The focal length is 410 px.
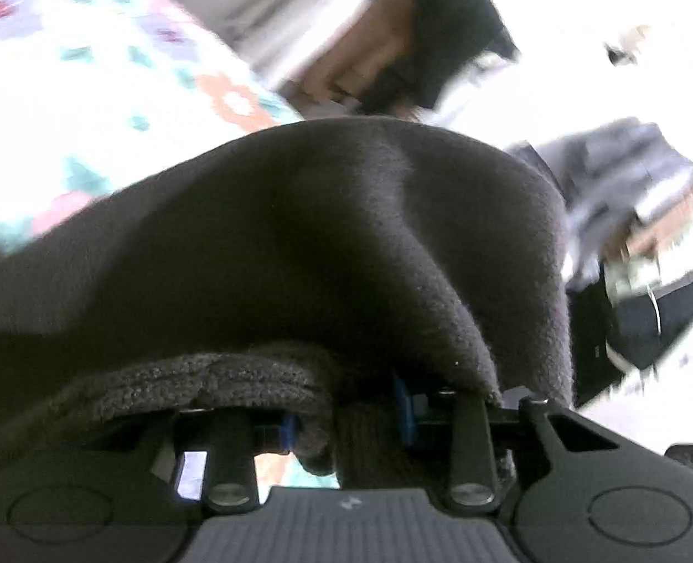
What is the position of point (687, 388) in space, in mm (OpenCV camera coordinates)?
(2414, 760, 2105)

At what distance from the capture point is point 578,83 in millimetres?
1247

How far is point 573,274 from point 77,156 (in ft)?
5.01

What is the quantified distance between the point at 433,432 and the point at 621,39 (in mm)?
1731

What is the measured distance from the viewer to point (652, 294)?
1.24 meters

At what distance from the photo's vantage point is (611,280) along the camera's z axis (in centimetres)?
133.0

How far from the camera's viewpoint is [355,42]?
97.4 cm

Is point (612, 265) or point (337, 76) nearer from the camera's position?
point (337, 76)

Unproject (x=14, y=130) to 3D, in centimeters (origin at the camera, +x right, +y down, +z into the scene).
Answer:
(-32.8, -14.8, 28.7)

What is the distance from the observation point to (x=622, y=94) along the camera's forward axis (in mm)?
1233

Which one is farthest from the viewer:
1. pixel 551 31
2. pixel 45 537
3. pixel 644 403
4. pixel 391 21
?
pixel 644 403

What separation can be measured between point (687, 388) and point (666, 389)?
189mm

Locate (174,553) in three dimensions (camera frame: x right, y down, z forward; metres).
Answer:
(-0.025, 0.039, 0.046)

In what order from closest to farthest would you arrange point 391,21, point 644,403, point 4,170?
point 4,170
point 391,21
point 644,403

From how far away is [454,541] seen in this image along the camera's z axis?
0.05m

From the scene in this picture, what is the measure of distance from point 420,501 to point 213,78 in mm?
791

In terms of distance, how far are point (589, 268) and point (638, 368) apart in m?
0.46

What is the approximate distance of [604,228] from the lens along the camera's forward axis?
1.20 metres

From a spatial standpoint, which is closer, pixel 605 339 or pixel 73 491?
pixel 73 491

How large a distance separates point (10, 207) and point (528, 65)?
153.3cm

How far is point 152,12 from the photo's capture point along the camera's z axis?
0.63 m

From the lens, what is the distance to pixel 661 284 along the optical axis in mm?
1215

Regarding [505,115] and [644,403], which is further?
[644,403]
